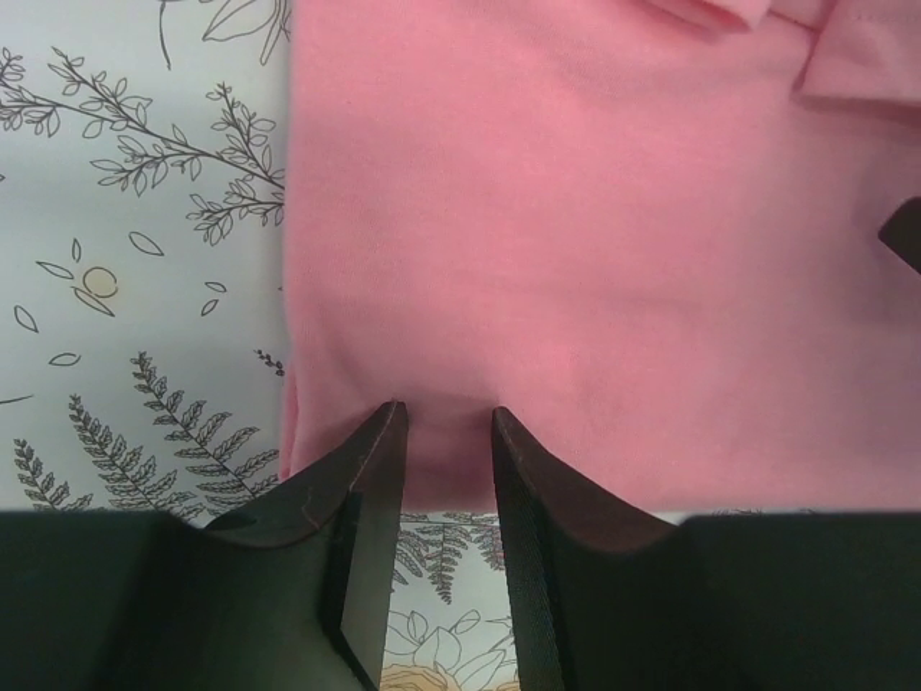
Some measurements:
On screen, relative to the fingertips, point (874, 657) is lower.
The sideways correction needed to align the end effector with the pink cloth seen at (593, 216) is 3.7 centimeters right.
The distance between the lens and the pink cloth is 14.0 centimeters.
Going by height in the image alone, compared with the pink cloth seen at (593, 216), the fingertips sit lower.
